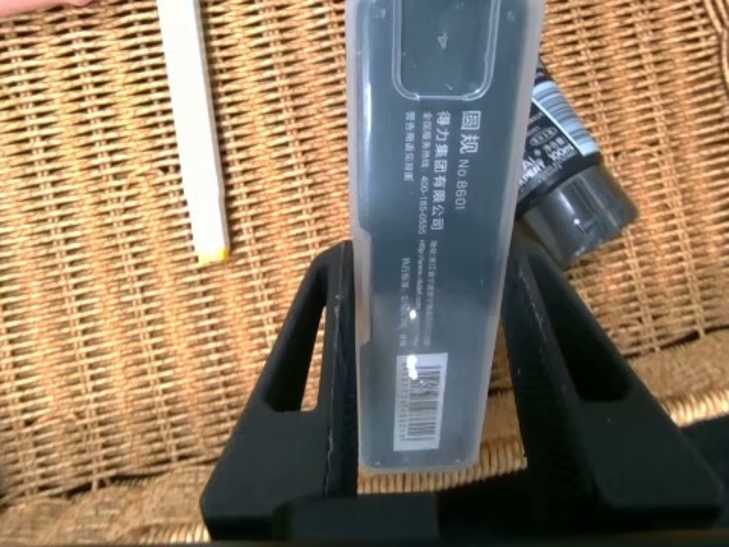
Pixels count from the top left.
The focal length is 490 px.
Of the surface at (x=142, y=467) and the surface at (x=397, y=248), the one nearer the lens is the surface at (x=397, y=248).
The estimated distance from the surface at (x=397, y=248) to the surface at (x=123, y=423) is 18 centimetres.
The depth of the surface at (x=66, y=401) is 23 centimetres.
